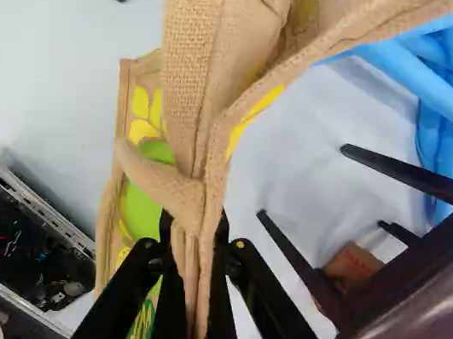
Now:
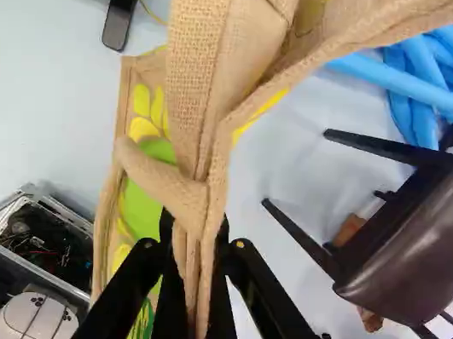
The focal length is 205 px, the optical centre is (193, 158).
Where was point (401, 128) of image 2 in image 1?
[423, 156]
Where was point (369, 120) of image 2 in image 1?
[392, 142]
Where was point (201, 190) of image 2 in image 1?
moved
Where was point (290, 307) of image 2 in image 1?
on the gripper
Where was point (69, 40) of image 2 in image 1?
out of view
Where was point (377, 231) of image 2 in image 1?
[402, 278]
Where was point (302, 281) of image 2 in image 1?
hidden
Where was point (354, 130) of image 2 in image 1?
[374, 150]
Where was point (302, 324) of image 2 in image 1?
on the gripper
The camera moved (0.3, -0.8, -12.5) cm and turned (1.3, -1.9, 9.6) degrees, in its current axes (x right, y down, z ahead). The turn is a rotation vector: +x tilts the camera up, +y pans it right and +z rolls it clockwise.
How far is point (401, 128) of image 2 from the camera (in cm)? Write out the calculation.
Match in image 1: (423, 156)
Lens distortion: too large to triangulate
Depth ~ 85.2 cm
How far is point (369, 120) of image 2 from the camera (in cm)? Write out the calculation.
Match in image 1: (392, 142)
Lens distortion: small
Without the rotation = (392, 142) rotated by (-1.3, 1.9, -9.6) degrees = (400, 112)
Parallax in x = 400 - 369 = 31 px
Pixels from centre = 400 - 193 = 207 px
Depth = (focal length * move right - pixels from centre * move ahead) / parallax = (205 * 0.3 - 207 * (-12.5)) / 31 = (61.5 - (-2587.5)) / 31 = 2649 / 31 = 85.5 cm
